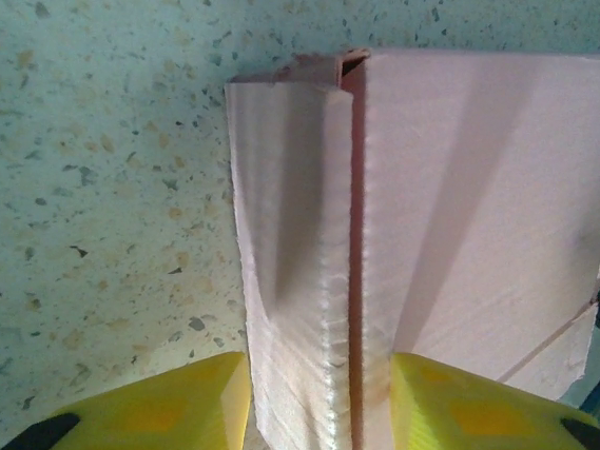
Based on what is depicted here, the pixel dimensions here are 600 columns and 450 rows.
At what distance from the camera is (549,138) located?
0.372 ft

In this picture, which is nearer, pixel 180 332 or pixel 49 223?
pixel 49 223

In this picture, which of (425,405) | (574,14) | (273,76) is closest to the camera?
(425,405)

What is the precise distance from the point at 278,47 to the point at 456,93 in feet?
0.146

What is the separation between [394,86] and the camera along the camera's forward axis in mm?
73

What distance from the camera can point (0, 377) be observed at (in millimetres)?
80

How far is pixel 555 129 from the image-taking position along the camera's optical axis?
0.114 m

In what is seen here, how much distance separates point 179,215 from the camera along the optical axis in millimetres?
95

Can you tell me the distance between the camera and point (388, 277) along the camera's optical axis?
84 millimetres

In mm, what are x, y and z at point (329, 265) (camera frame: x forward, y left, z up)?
(75, -5, -7)

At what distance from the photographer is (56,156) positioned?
0.077m

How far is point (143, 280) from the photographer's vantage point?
0.093 metres

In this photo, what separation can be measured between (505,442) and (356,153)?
50 millimetres

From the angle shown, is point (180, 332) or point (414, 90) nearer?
point (414, 90)

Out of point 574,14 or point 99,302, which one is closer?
point 99,302

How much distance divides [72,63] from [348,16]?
0.238ft

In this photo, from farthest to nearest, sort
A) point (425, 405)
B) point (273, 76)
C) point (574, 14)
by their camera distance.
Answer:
point (574, 14)
point (273, 76)
point (425, 405)

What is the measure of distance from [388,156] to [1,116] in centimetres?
6.7

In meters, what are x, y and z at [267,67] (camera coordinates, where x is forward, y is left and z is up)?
(0.101, 0.008, 0.039)

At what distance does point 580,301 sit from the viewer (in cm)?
16.3

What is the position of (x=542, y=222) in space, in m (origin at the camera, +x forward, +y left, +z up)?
(0.124, -0.075, 0.001)

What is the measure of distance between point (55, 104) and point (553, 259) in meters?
0.147

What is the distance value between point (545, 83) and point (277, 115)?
76 mm
